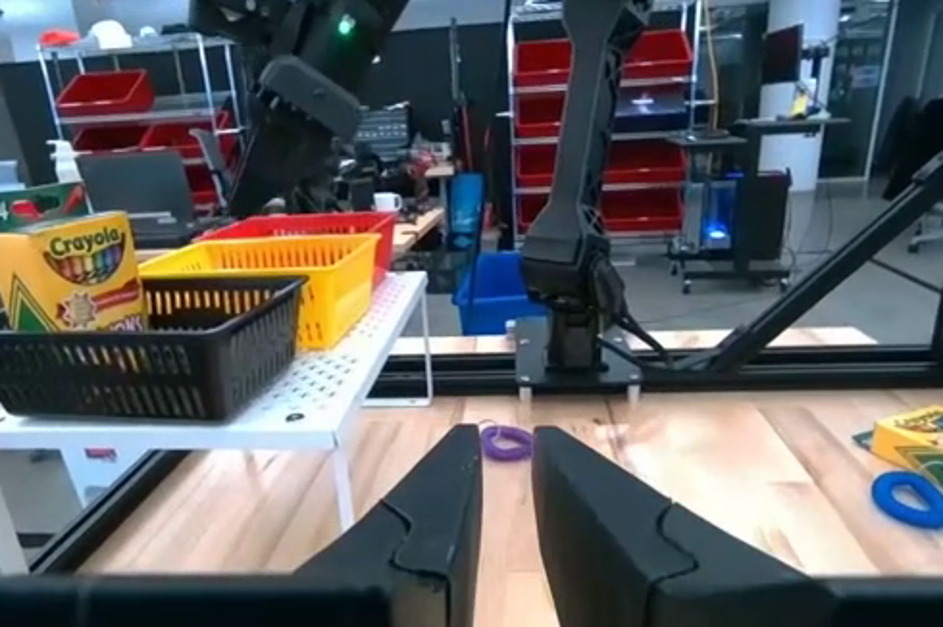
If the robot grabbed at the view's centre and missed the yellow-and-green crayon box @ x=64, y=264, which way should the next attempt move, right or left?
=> left
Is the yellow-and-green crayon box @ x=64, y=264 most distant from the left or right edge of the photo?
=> right
